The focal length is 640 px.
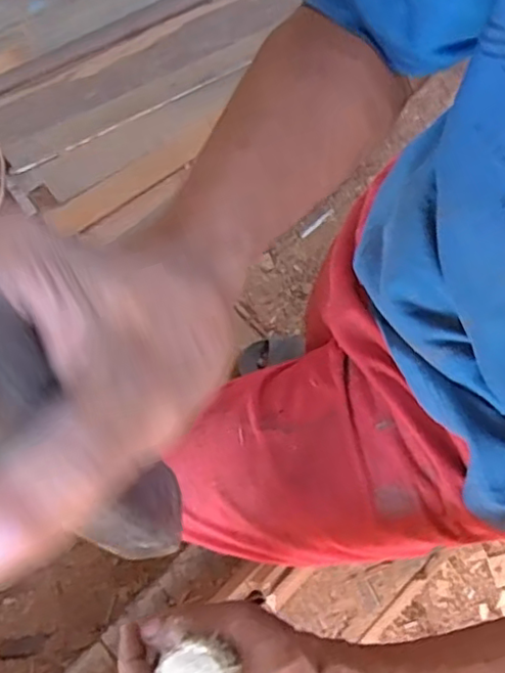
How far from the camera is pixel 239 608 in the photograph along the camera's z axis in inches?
16.21

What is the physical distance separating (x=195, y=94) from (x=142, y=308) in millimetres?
1086

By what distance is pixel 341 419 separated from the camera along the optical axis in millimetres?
495

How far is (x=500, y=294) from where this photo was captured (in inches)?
14.97

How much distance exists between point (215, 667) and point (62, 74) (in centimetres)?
99.6

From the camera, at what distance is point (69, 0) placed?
102.2cm

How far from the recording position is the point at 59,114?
110.2cm

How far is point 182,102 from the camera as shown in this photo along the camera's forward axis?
46.17 inches

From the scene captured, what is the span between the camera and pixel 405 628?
2.780 ft

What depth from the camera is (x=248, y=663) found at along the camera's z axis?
39.2cm

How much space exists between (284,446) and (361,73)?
0.946ft

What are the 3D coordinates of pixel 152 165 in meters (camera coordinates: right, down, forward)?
(-0.194, -0.342, 1.230)

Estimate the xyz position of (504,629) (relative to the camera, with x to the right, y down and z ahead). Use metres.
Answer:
(0.149, 0.169, 0.396)

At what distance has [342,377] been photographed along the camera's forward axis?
51.0cm

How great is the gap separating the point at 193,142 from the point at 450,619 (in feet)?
3.009

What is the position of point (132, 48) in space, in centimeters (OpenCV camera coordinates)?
(-21.2, -51.4, 109.3)

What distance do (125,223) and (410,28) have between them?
102.0 cm

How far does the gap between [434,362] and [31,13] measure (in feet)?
3.038
